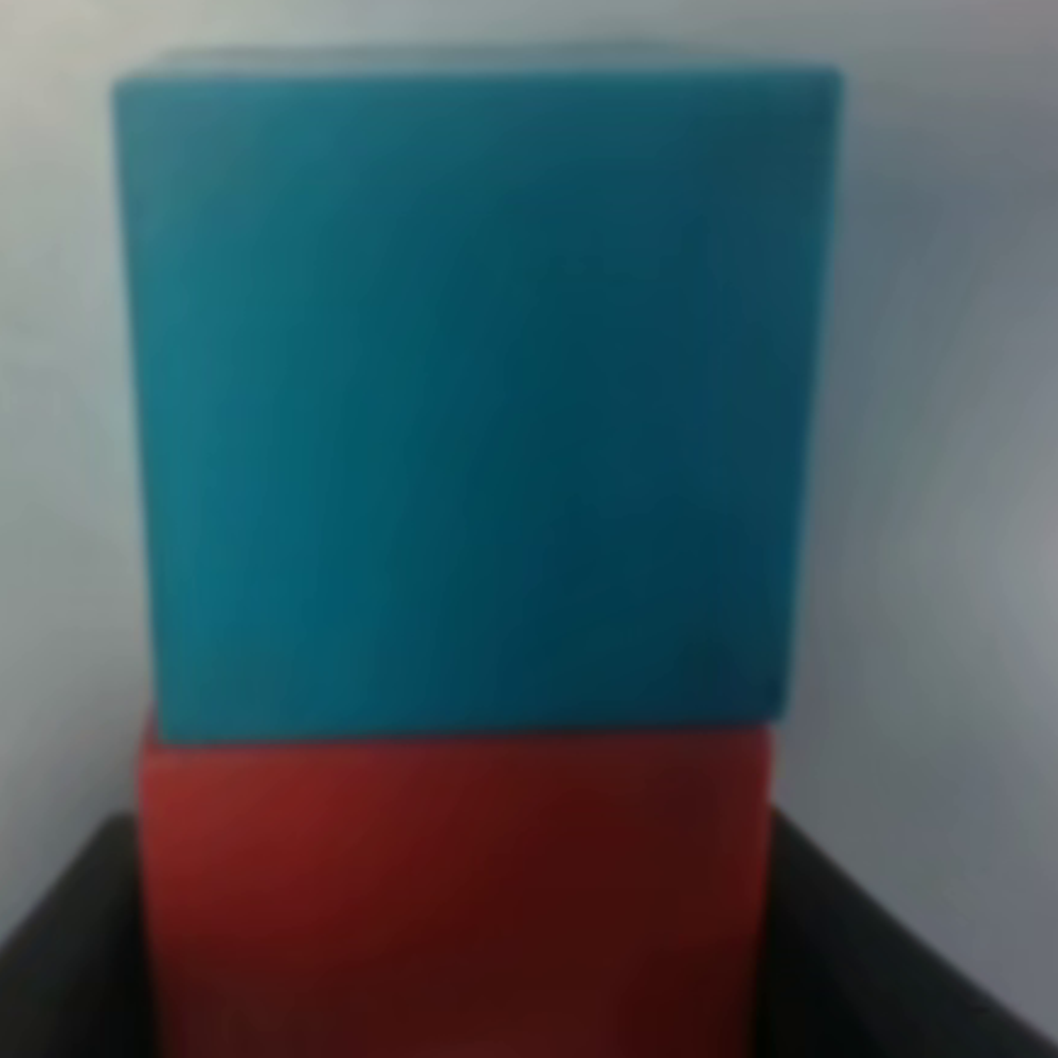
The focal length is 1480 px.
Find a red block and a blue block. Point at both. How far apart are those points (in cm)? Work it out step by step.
Red block: at (504, 913), depth ≈ 10.5 cm
Blue block: at (477, 310), depth ≈ 9.0 cm
Offset across the image ≈ 4.1 cm
Depth offset = 10.5 - 9.0 = 1.5 cm
Total distance = √(offset across the image² + depth offset²) = √(4.1² + 1.5²) = 4.4 cm
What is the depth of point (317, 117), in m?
0.09
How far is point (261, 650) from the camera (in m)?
0.10
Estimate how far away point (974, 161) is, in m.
0.13
